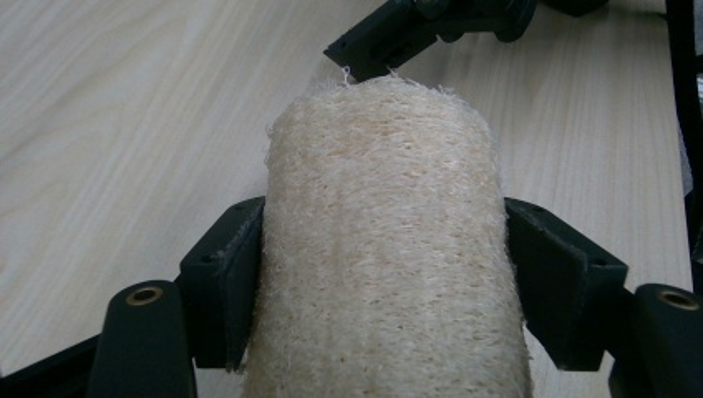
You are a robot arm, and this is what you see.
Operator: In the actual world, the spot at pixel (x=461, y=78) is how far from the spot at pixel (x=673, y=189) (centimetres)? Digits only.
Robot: 10.0
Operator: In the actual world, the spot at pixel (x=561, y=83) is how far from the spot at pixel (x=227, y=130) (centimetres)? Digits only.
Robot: 15.6
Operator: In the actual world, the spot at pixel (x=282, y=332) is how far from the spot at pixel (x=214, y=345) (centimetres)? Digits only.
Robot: 1.4
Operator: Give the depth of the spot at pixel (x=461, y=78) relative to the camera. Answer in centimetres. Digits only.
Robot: 16.9
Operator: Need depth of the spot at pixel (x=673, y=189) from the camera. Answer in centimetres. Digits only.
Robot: 14.9
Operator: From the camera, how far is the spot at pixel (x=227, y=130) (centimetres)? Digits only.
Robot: 14.8
